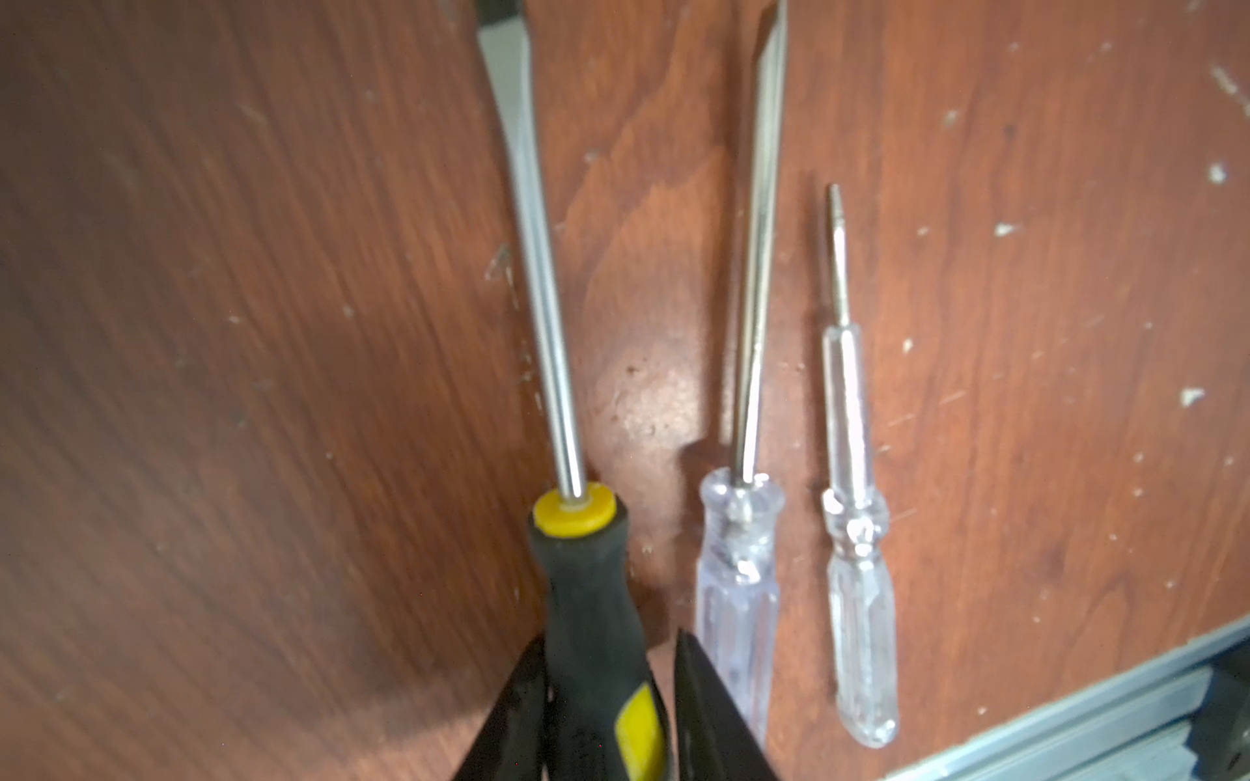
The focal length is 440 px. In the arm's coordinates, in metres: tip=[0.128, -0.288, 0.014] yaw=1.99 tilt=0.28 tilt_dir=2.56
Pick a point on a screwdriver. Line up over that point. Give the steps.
Screwdriver: at (605, 709)
Going straight down, the gripper lands at: (617, 644)
Offset right in the picture ≈ -0.007 m
Offset up in the picture ≈ 0.009 m, after correcting for the viewing angle (in raw pixels, the point is below the landing spot)
Picture right, in the arm's axes = (cos(yaw), sin(yaw)) = (cos(1.99), sin(1.99)) = (-0.407, 0.913)
Picture up, in the arm's axes = (-sin(yaw), cos(yaw)) = (-0.913, -0.407)
Move = offset right · picture right + offset up · picture up = -0.007 · (-0.407, 0.913) + 0.009 · (-0.913, -0.407) = (-0.005, -0.010) m
Target = tip + move = (0.128, -0.288) + (-0.005, -0.010) = (0.123, -0.298) m
Distance to move = √((-0.005)² + (-0.010)²) = 0.011 m
Already lined up (within 0.02 m)? 0.011 < 0.02, so yes
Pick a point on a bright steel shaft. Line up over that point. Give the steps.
Bright steel shaft: at (770, 69)
Going straight down, the gripper lands at: (617, 644)
Offset right in the picture ≈ 0.025 m
Offset up in the picture ≈ 0.102 m
Picture right, in the arm's axes = (cos(yaw), sin(yaw)) = (cos(1.99), sin(1.99)) = (-0.407, 0.913)
Picture up, in the arm's axes = (-sin(yaw), cos(yaw)) = (-0.913, -0.407)
Move = offset right · picture right + offset up · picture up = 0.025 · (-0.407, 0.913) + 0.102 · (-0.913, -0.407) = (-0.103, -0.019) m
Target = tip + move = (0.128, -0.288) + (-0.103, -0.019) = (0.025, -0.307) m
Distance to move = √((-0.103)² + (-0.019)²) = 0.105 m
Already lined up (within 0.02 m)? 0.105 ≥ 0.02, so no
